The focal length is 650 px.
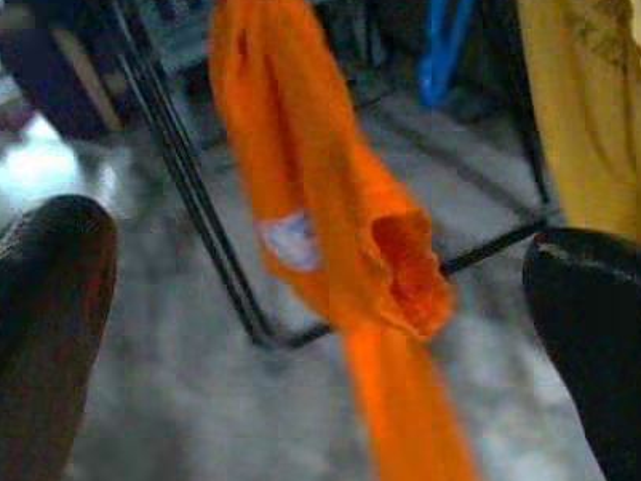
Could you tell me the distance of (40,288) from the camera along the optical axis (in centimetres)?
7.2

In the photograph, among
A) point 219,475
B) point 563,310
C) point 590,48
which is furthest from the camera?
point 219,475

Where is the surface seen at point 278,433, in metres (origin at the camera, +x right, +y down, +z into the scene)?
(-0.066, 0.297, 1.015)

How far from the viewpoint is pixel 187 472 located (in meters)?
1.002

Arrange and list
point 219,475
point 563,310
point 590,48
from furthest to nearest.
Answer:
point 219,475 → point 590,48 → point 563,310

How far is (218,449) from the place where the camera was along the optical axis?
1018 millimetres

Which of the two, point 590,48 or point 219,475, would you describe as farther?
point 219,475

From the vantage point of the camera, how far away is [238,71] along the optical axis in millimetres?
476

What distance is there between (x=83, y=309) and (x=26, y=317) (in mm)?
18

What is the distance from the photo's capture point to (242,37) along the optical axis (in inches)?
18.34

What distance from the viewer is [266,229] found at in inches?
22.00

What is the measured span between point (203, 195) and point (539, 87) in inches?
19.96

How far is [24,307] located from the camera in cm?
6.8

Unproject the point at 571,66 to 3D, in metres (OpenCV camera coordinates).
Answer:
(0.269, -0.188, 0.701)

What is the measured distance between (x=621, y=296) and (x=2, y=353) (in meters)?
0.071

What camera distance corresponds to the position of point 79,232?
88mm

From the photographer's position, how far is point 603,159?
2.366 feet

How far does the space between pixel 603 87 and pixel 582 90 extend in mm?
32

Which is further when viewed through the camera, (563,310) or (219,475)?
(219,475)

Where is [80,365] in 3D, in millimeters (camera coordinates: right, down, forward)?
(-32, 17, 87)

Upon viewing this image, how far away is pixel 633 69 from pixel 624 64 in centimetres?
1.2
